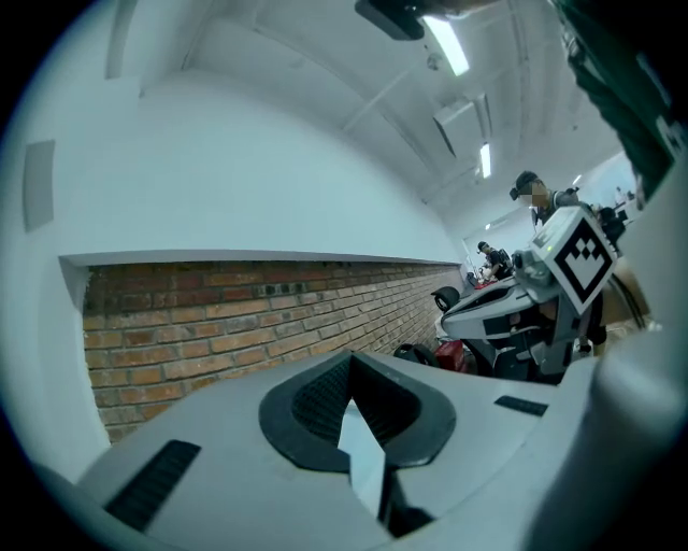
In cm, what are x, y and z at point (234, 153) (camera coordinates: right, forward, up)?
(-50.4, 54.5, 54.8)

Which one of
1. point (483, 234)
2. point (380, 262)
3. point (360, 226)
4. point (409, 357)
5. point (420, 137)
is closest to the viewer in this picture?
point (409, 357)

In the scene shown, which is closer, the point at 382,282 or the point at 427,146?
the point at 382,282

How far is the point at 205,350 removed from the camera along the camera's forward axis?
40.6 cm

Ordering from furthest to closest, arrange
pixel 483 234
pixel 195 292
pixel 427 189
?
1. pixel 483 234
2. pixel 427 189
3. pixel 195 292

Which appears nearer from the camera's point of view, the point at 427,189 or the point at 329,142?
the point at 329,142

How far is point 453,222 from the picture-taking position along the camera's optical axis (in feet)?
12.638

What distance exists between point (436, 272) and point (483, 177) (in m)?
2.498

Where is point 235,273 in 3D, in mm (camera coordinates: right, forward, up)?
(-431, 562, 2)

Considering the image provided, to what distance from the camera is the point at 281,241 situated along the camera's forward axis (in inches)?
22.94

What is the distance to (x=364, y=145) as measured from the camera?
183.2cm

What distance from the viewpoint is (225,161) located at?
0.505m

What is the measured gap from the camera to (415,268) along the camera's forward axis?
1.698 meters

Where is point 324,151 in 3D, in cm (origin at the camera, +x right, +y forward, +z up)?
(-17.2, 106.1, 94.3)

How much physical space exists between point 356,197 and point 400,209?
2.669 ft

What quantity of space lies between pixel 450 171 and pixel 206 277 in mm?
4035

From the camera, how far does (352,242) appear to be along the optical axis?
34.23 inches

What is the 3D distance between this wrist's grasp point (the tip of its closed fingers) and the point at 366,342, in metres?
0.833

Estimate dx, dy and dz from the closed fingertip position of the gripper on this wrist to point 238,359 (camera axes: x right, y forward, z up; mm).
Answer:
(-383, 353, -243)

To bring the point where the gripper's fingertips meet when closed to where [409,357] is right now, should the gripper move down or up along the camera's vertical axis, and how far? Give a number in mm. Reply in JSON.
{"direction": "down", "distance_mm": 315}

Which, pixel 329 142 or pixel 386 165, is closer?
pixel 329 142

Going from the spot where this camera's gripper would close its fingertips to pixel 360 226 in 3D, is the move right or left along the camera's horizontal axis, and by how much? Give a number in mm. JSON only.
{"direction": "right", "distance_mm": 80}

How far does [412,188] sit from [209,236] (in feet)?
10.518

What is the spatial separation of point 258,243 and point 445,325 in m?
0.572

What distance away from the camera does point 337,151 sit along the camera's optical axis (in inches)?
47.59

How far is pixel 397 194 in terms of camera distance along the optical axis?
184.5 cm

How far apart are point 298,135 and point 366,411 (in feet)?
4.657
